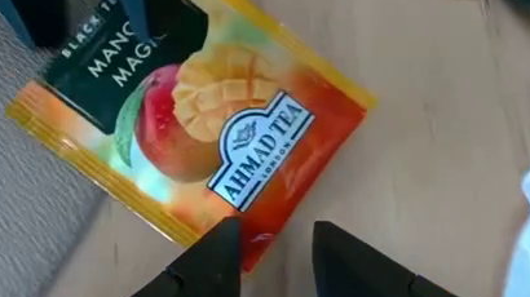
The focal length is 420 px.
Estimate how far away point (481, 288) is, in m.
0.116
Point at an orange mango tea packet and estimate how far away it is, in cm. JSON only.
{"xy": [204, 115], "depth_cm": 10.9}
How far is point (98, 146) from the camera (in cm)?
10.6
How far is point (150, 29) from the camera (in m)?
0.095
